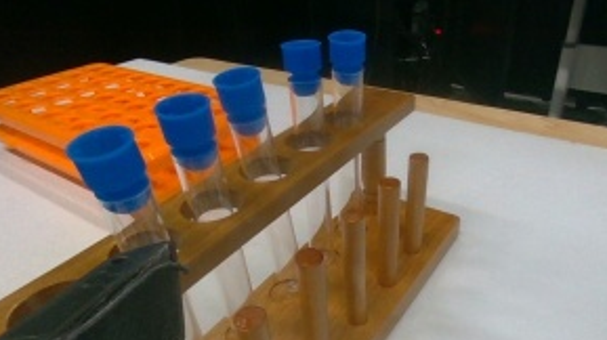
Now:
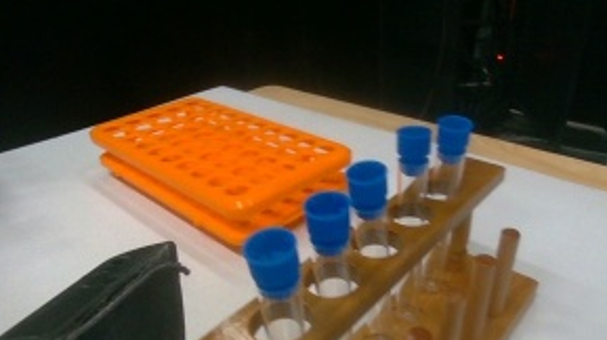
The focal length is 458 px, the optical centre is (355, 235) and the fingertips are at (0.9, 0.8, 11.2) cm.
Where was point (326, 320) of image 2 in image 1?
[199, 242]
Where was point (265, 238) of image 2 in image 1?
[99, 136]
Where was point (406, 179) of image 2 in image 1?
[300, 102]
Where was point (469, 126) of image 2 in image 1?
[362, 38]
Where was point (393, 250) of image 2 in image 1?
[285, 175]
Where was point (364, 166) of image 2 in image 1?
[234, 72]
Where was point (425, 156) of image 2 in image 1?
[316, 73]
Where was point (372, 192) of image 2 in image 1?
[245, 98]
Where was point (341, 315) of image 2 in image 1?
[218, 238]
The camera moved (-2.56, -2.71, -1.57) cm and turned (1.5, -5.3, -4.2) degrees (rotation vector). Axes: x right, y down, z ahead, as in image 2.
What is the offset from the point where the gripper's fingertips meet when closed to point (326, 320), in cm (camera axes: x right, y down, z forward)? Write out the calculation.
Match in image 1: (199, 242)
Lens distortion: small
Without the rotation = (199, 242) rotated by (-1.5, 5.3, 4.2) degrees = (244, 244)
Parallax in x = 244 - 326 = -82 px
Pixels from centre = 244 - 355 = -111 px
Depth = (focal length × move right - pixels from centre × move ahead) / parallax = (458 × (-2.56) - (-111) × (-1.57)) / (-82) = (-1172.48 - 174.27) / (-82) = -1346.75 / (-82) = 16.4 cm
Right of the camera = (x - centre x) × depth / focal length = (326 - 355) × 16.4 / 458 = -1.0 cm
Down from the camera = (y - centre y) × depth / focal length = (320 - 235) × 16.4 / 458 = 3.0 cm
From the fingertips = (right, down, depth) - fingertips = (-1.0, 3.0, 16.4) - (0.9, 0.8, 11.2) = (-1.9, 2.2, 5.2) cm
Between the fingers? no
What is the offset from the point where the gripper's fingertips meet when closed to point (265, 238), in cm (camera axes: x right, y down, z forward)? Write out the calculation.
Match in image 1: (99, 136)
Lens distortion: small
Without the rotation = (99, 136) rotated by (-1.5, 5.3, 4.2) degrees = (160, 137)
Parallax in x = 160 - 265 = -105 px
Pixels from centre = 160 - 355 = -195 px
Depth = (focal length × move right - pixels from centre × move ahead) / parallax = (458 × (-2.56) - (-195) × (-1.57)) / (-105) = (-1172.48 - 306.15) / (-105) = -1478.63 / (-105) = 14.1 cm
Right of the camera = (x - centre x) × depth / focal length = (265 - 355) × 14.1 / 458 = -2.8 cm
Down from the camera = (y - centre y) × depth / focal length = (238 - 235) × 14.1 / 458 = 0.1 cm
From the fingertips = (right, down, depth) - fingertips = (-2.8, 0.1, 14.1) - (0.9, 0.8, 11.2) = (-3.7, -0.7, 2.9) cm
Between the fingers? no
